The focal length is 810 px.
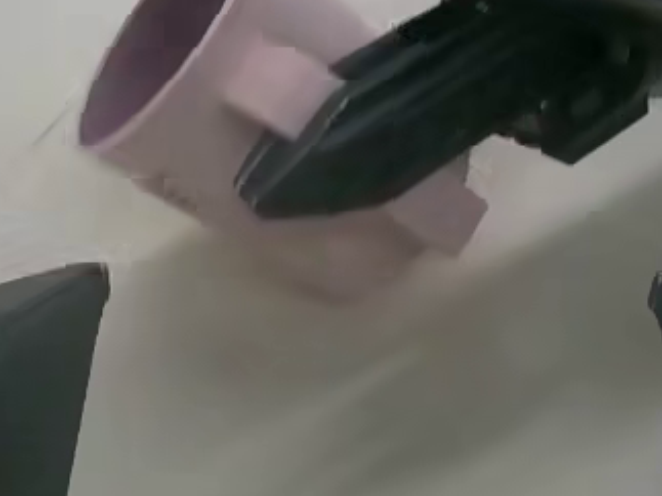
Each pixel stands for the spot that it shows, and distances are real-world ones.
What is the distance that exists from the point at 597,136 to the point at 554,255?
80mm

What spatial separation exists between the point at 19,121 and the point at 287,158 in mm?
240

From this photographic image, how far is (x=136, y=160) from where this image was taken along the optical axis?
19.3 centimetres

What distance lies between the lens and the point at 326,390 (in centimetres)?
25.2

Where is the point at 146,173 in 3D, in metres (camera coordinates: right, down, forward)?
(-0.046, -0.019, 0.200)

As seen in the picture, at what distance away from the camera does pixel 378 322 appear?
0.264 meters

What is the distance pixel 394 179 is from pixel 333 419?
9.2 cm

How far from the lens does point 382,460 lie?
0.768 ft

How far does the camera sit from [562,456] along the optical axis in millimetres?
227

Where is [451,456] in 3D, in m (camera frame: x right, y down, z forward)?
(0.035, 0.060, 0.232)

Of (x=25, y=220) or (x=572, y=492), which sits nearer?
(x=572, y=492)

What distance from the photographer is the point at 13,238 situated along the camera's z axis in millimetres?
322

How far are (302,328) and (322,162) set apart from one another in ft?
0.337

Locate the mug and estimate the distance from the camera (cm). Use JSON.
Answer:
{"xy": [224, 80], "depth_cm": 18.1}

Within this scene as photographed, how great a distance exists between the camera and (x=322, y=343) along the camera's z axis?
0.263 metres

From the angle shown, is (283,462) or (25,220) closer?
(283,462)

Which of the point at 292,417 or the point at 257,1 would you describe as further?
the point at 292,417

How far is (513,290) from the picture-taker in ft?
0.862
